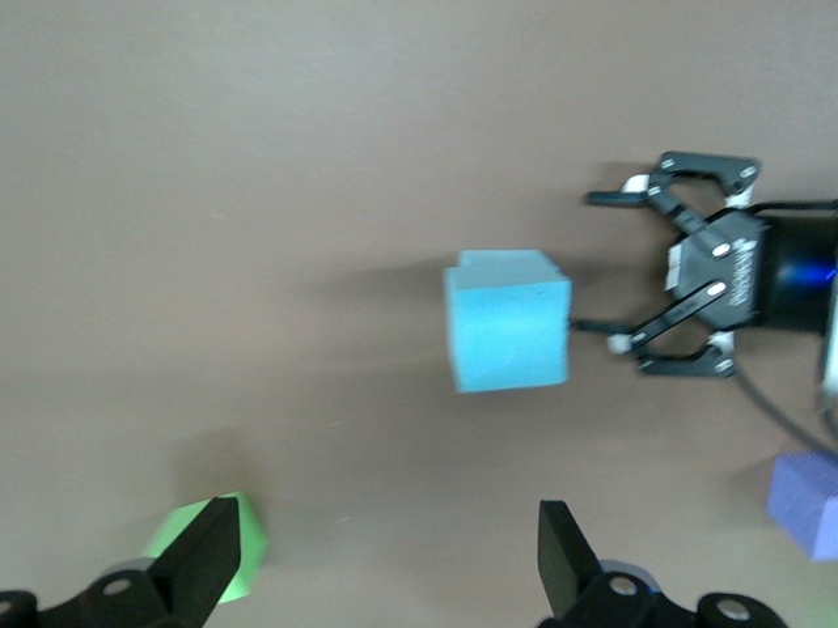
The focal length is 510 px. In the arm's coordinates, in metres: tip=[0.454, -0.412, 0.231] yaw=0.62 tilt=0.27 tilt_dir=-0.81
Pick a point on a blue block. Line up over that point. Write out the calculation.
Blue block: pixel (507, 297)
Where the gripper would land: (397, 290)
Offset right in the picture ≈ 0.062 m
Offset up in the picture ≈ 0.028 m
Picture right, in the arm's axes = (cos(yaw), sin(yaw)) = (cos(0.62), sin(0.62)) = (0.814, 0.581)
Picture up, in the arm's axes = (-sin(yaw), cos(yaw)) = (-0.581, 0.814)
Move = offset right × picture right + offset up × picture up = 0.062 × (0.814, 0.581) + 0.028 × (-0.581, 0.814) = (0.034, 0.059) m
New position = tip + move = (0.454, -0.412) + (0.034, 0.059) = (0.488, -0.353) m
Distance to move = √(0.034² + 0.059²) = 0.068 m
Lined up before the move (within 0.02 m)? 0.068 ≥ 0.02, so no
